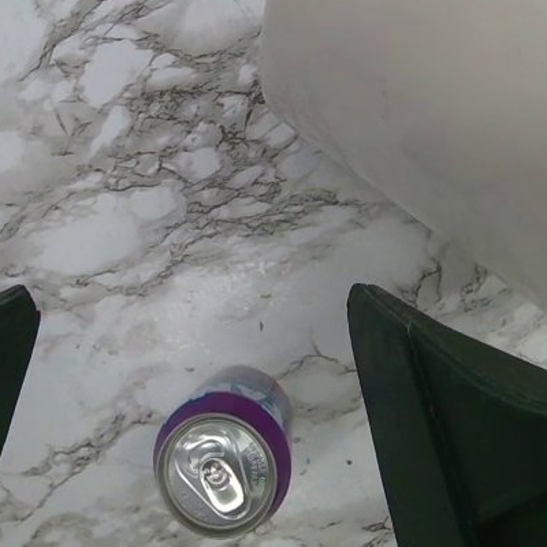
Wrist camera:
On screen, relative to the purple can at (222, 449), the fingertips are higher.
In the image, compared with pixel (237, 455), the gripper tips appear higher.
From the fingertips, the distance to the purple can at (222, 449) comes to 0.118 m.
